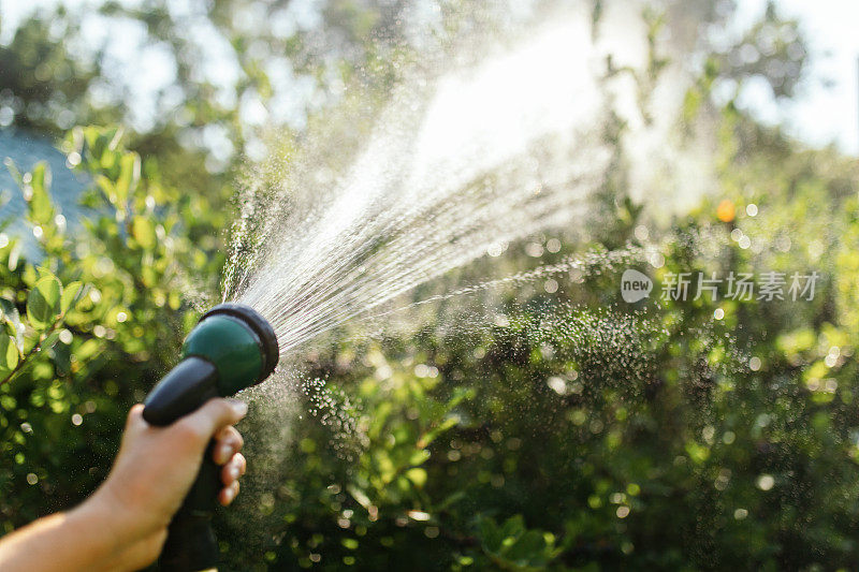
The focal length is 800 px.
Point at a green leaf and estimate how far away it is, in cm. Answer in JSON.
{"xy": [41, 195], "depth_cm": 70.0}
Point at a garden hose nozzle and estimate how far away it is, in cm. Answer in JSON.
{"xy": [186, 390], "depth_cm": 48.9}
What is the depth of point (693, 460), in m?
0.824
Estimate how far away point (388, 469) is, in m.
0.704
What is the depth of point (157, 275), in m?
0.783
